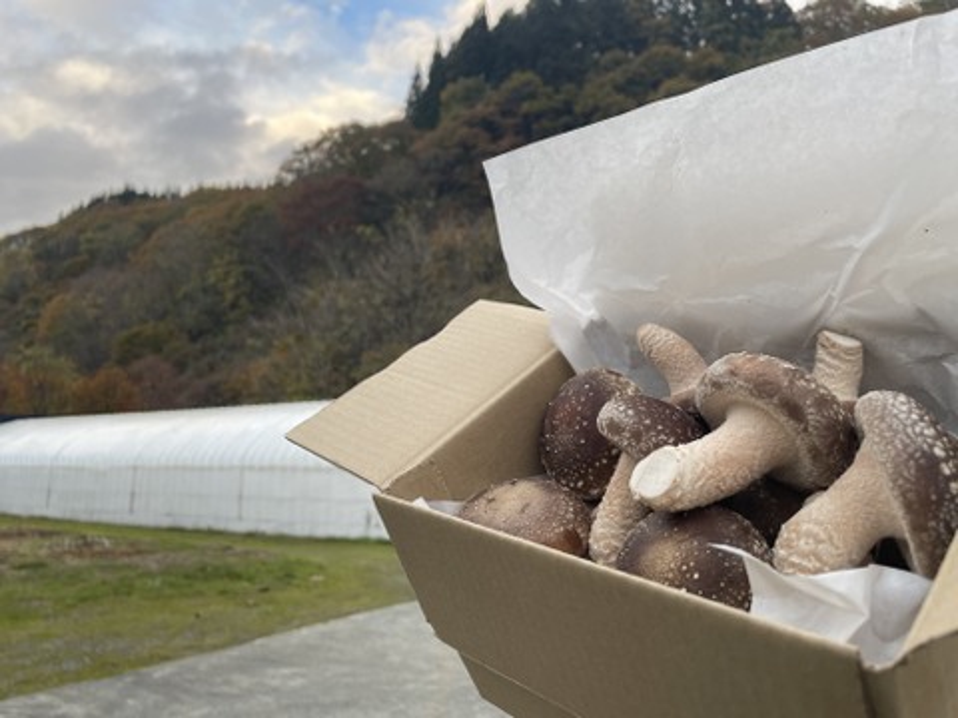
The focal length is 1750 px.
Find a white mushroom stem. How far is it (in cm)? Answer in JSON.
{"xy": [713, 461], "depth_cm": 61.4}
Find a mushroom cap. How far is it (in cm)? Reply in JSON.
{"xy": [787, 411], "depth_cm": 62.4}
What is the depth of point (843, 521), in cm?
58.4
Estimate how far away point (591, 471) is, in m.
0.699
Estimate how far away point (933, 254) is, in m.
0.628
